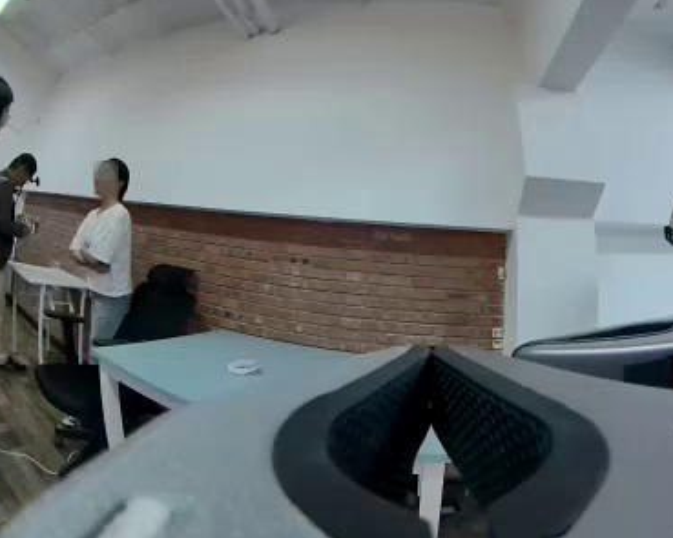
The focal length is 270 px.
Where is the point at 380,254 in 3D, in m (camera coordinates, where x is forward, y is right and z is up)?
(1.409, 0.221, 0.073)

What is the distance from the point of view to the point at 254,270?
1.618 m

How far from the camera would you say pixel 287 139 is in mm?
1462

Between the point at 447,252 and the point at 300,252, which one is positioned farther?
the point at 300,252

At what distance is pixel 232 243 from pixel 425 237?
111.9 cm

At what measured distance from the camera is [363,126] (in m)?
1.330

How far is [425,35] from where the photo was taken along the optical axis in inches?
49.58

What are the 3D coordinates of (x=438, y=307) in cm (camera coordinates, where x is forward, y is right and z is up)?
(130.6, 49.2, -20.3)

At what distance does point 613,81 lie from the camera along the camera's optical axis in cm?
83.7

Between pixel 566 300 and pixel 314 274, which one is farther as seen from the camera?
pixel 314 274

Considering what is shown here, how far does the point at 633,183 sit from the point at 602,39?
0.809 meters

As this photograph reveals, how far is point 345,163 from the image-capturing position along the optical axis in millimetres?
1346

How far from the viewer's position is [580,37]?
1.758ft

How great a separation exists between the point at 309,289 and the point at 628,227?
69.08 inches

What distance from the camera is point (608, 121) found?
2.855ft

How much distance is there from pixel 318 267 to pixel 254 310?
0.445m

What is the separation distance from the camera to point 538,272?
0.988 meters

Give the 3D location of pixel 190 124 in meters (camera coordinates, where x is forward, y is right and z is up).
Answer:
(1.707, -1.040, 0.908)

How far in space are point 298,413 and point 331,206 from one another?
1.327 m

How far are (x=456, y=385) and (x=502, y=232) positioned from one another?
4.338 feet
